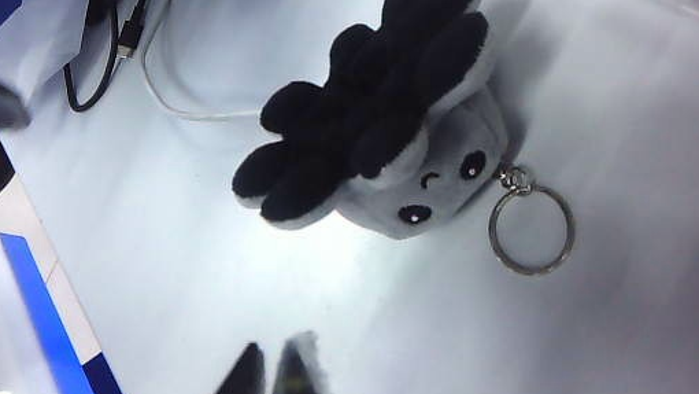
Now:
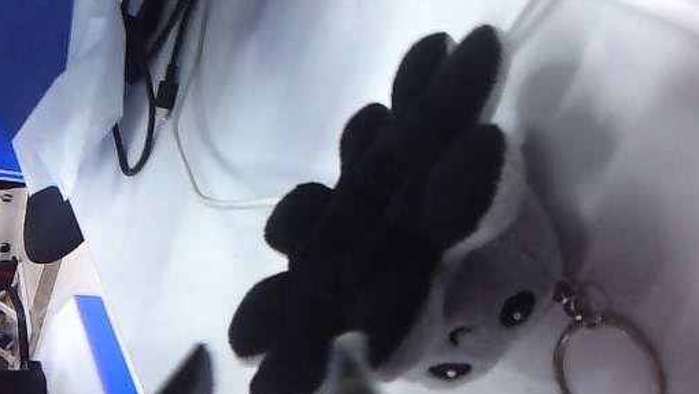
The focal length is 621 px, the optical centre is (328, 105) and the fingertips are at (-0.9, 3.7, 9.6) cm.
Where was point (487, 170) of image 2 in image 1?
[474, 39]
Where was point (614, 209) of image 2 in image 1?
[548, 107]
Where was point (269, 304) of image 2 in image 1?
[270, 159]
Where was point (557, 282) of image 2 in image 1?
[500, 159]
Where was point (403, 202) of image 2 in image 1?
[398, 74]
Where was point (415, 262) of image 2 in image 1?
[408, 112]
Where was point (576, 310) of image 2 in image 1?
[511, 183]
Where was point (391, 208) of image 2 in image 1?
[384, 84]
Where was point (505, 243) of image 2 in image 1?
[471, 113]
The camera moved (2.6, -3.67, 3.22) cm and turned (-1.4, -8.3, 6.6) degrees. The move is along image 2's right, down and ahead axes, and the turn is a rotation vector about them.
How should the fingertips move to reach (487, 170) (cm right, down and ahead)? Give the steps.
Same point in image 1: (474, 39)
Lens distortion: small
Corrected for the turn = (474, 39) rotated by (1.4, 8.3, -6.6) degrees = (563, -2)
Shift in y = -2 - 170 = -172 px
Pixels from centre = -2 - 105 = -107 px
Depth = (focal length * move down - pixels from centre * move ahead) / shift = (621 * (-3.67) - (-107) * 3.22) / (-172) = (-2279.07 - (-344.54)) / (-172) = -1934.53 / (-172) = 11.2 cm
Right of the camera = (x - centre x) * depth / focal length = (487 - 328) * 11.2 / 621 = 2.9 cm
Down from the camera = (y - centre y) * depth / focal length = (170 - 105) * 11.2 / 621 = 1.2 cm
From the fingertips = (right, down, depth) - fingertips = (2.9, 1.2, 11.2) - (-0.9, 3.7, 9.6) = (3.8, -2.5, 1.6) cm
Between the fingers? no
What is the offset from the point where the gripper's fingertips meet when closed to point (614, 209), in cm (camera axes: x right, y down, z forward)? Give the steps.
Same point in image 1: (548, 107)
Lens distortion: small
Corrected for the turn = (548, 107) rotated by (1.4, 8.3, -6.6) degrees = (653, 59)
Shift in y = 59 - 209 = -150 px
Pixels from centre = 59 - 105 = -46 px
Depth = (focal length * move down - pixels from centre * move ahead) / shift = (621 * (-3.67) - (-46) * 3.22) / (-150) = (-2279.07 - (-148.12)) / (-150) = -2130.95 / (-150) = 14.2 cm
Right of the camera = (x - centre x) * depth / focal length = (614 - 328) * 14.2 / 621 = 6.5 cm
Down from the camera = (y - centre y) * depth / focal length = (209 - 105) * 14.2 / 621 = 2.4 cm
From the fingertips = (right, down, depth) - fingertips = (6.5, 2.4, 14.2) - (-0.9, 3.7, 9.6) = (7.4, -1.3, 4.6) cm
Between the fingers? no
